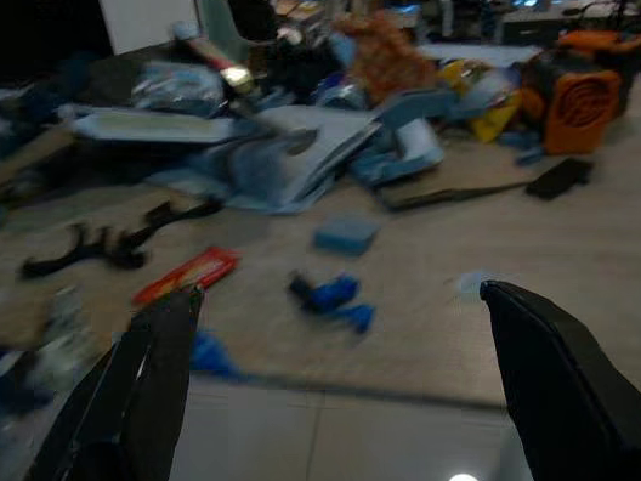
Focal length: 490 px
In three-dimensional space, how far apart are the spot at pixel 162,256 and the spot at pixel 71,276? Use a full sentence.
Answer:
distance from the spot at pixel 162,256 to the spot at pixel 71,276 is roughly 67 millimetres
Not the pixel distance, the real one: how far is the spot at pixel 552,307 from the spot at pixel 336,426? Use a full sentence.
Answer:
The distance of the spot at pixel 552,307 from the spot at pixel 336,426 is about 176 millimetres.
Check whether the spot at pixel 552,307 lies at a greater depth than the spot at pixel 336,426. Answer yes or no.
Answer:
No.
